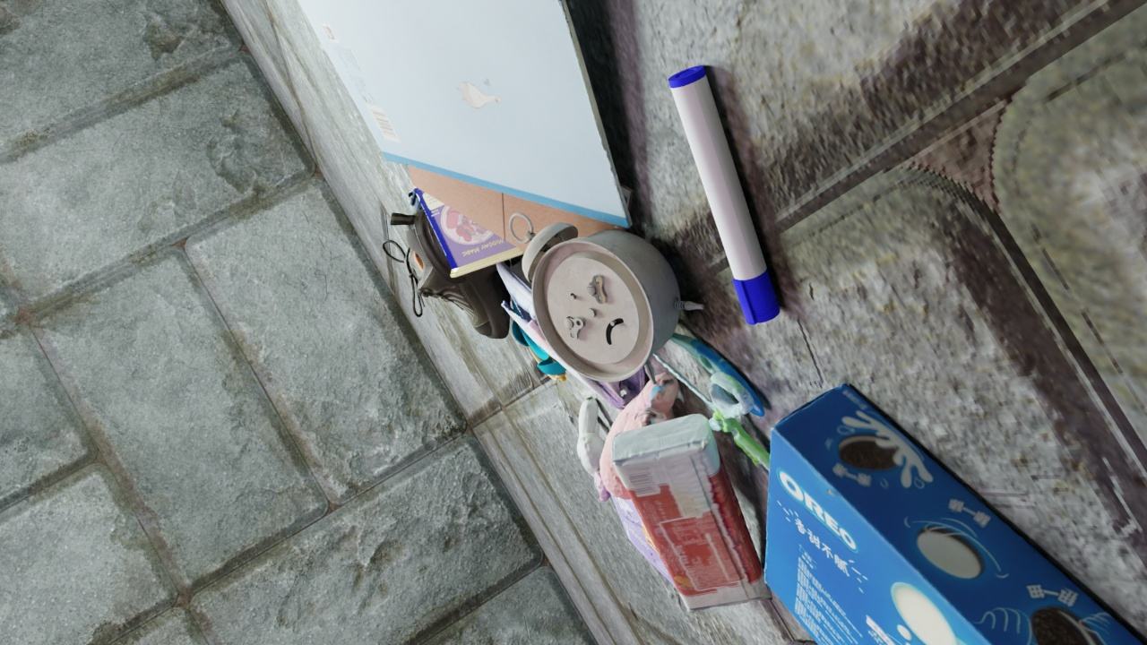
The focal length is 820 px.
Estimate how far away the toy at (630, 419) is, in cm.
68.8
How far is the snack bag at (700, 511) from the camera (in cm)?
66.8
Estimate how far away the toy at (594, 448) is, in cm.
96.2
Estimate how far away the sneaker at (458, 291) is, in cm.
93.2
